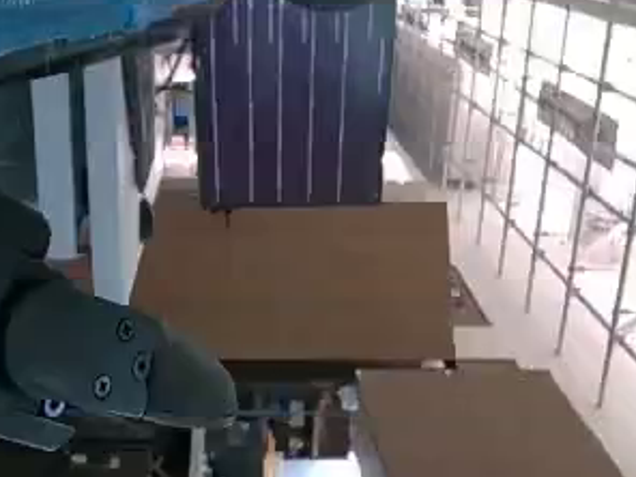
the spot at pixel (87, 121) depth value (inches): 54.3
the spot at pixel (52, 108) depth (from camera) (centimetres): 133.4
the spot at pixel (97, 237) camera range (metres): 1.485
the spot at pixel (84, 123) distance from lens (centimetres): 138.6
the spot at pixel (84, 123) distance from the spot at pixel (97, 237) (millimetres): 216
